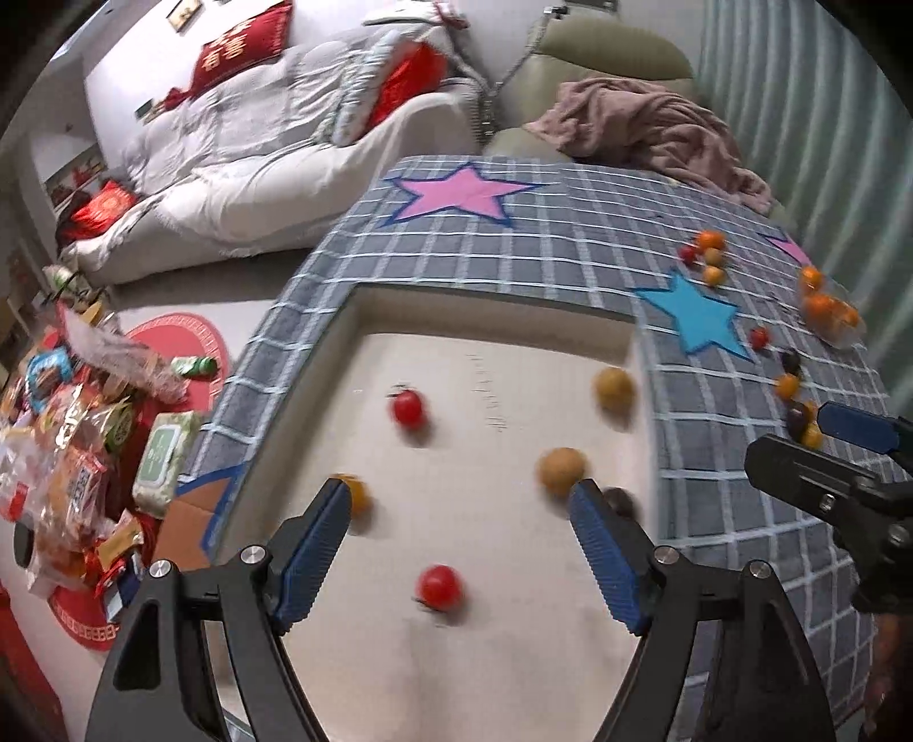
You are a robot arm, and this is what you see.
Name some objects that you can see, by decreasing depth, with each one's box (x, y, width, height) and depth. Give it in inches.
brown blanket: [524, 76, 248, 139], 25.3 in
pink paper star: [386, 163, 154, 63], 16.5 in
small orange fruit: [694, 230, 31, 25], 12.2 in
red cherry tomato: [678, 245, 19, 22], 12.0 in
small orange fruit: [702, 266, 23, 22], 11.1 in
blue paper star: [634, 269, 116, 91], 10.3 in
red cherry tomato: [749, 326, 21, 25], 9.1 in
red cherry tomato: [391, 389, 34, 40], 7.7 in
brown round fruit: [593, 367, 42, 48], 7.7 in
brown round fruit: [536, 447, 52, 52], 6.5 in
white shallow tray: [217, 286, 440, 456], 5.8 in
red cherry tomato: [416, 565, 47, 47], 5.5 in

